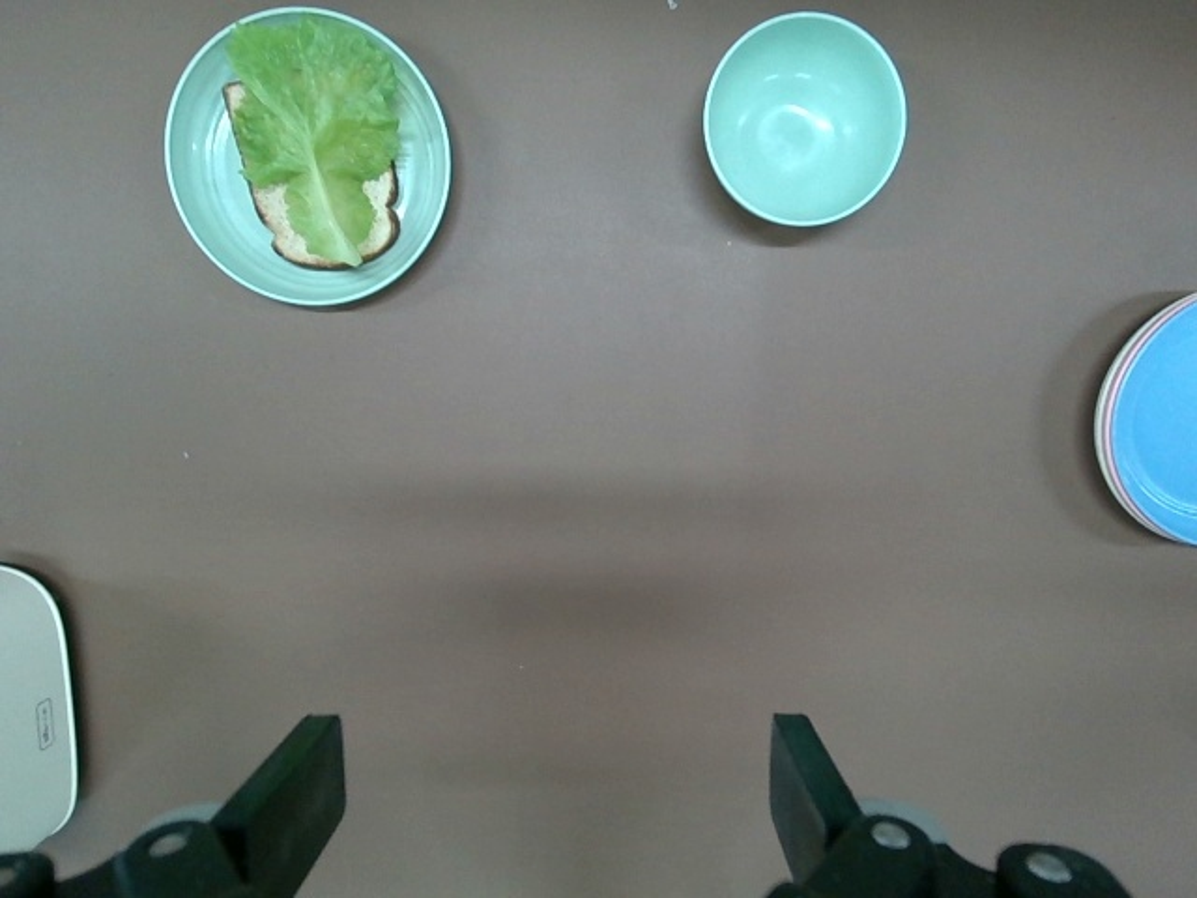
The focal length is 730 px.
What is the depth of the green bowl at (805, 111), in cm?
48.4
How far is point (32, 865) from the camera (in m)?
0.10
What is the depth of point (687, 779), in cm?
60.2
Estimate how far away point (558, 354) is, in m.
0.55
